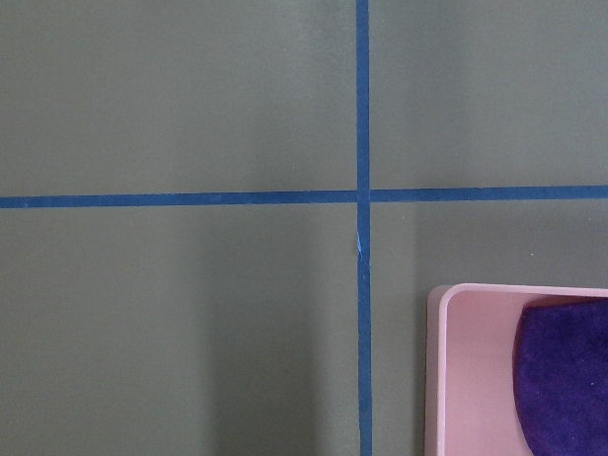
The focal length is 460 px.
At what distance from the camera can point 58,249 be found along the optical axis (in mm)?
393

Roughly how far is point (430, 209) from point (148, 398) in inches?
10.87

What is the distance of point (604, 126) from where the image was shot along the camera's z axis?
34.4 cm

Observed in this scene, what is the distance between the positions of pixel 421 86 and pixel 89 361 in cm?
35.6

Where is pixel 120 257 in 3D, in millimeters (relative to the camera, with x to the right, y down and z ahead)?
(-154, 24, 386)

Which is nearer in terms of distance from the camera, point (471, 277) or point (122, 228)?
point (471, 277)

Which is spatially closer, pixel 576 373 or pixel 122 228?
pixel 576 373

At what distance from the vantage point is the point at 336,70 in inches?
14.56

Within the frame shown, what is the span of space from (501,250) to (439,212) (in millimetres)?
55

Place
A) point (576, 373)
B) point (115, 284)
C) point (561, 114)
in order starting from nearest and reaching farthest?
1. point (576, 373)
2. point (561, 114)
3. point (115, 284)

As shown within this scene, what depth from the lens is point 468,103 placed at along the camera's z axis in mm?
357

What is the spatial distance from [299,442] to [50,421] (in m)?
0.212

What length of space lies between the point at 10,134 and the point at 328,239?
29.4 centimetres

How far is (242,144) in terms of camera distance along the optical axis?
377mm

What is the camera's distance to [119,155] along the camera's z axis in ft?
1.276

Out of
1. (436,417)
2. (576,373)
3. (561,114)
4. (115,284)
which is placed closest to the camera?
(436,417)

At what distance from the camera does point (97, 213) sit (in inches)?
15.34

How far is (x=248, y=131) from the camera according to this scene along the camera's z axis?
377mm

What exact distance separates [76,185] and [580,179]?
16.10 inches

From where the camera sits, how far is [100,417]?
383 mm

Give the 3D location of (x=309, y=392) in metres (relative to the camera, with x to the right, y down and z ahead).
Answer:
(0.004, 0.131, 0.364)

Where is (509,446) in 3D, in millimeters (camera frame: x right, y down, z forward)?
(155, 164, 342)
